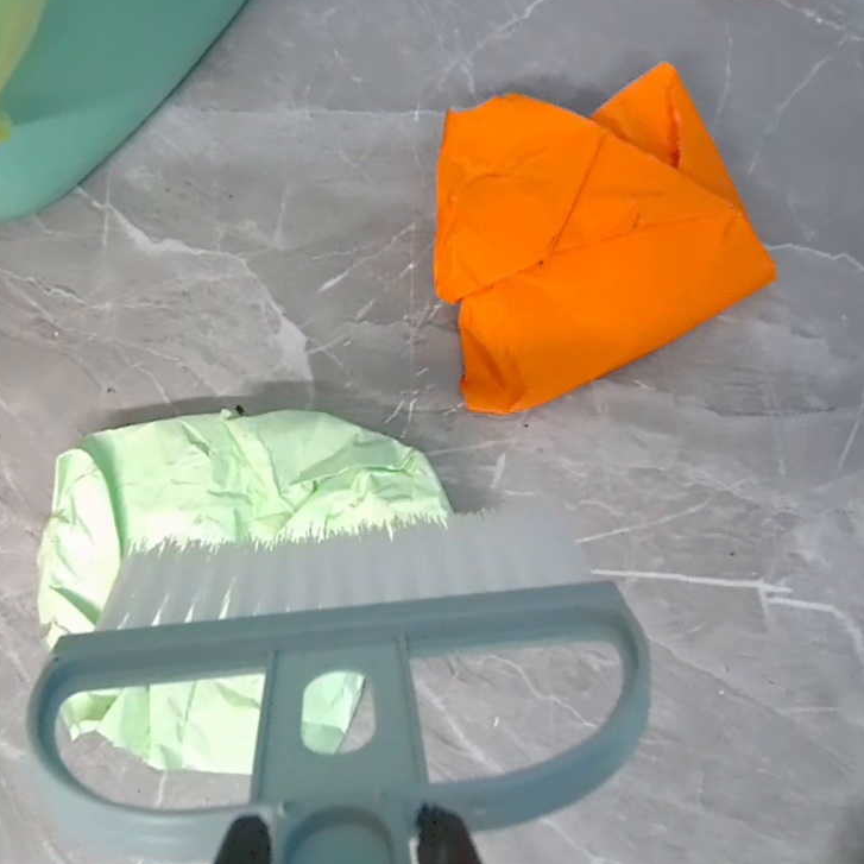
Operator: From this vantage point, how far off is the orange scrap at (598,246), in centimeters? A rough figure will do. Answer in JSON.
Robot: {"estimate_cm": 25}
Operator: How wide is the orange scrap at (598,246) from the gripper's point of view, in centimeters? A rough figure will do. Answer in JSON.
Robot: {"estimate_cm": 10}
